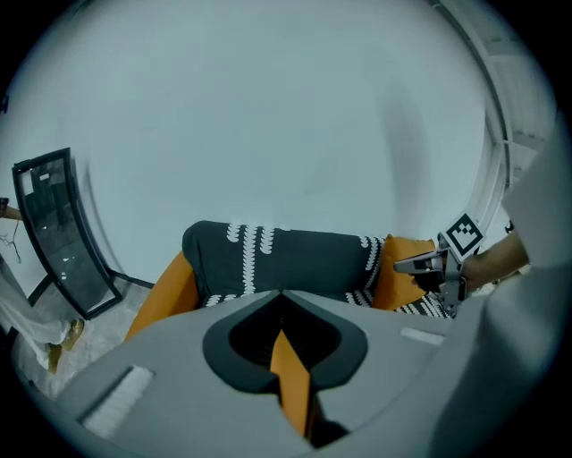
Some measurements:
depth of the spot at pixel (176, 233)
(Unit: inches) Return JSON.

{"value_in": 20.8}

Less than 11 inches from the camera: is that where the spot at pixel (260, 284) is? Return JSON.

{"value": false}

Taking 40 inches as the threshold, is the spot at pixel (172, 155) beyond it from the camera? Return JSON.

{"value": false}

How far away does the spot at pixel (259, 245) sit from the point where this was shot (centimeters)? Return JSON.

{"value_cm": 52.4}

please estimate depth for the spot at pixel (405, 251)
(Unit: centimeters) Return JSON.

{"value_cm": 49.7}

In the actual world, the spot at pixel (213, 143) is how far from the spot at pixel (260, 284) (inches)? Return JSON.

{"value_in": 23.1}

